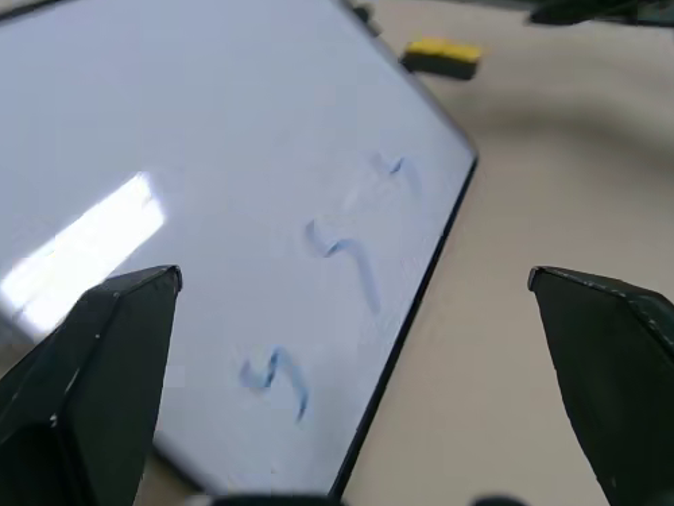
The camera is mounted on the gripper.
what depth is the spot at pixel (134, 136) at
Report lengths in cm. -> 19.0 centimetres from the camera.
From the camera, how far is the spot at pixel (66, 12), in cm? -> Somewhere near 19.1 centimetres.
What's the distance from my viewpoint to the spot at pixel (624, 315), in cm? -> Estimated at 7.6 centimetres.
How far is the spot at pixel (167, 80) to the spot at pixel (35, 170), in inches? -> approx 2.9 inches
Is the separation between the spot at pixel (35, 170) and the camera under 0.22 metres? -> Yes
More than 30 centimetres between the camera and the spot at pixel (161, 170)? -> No
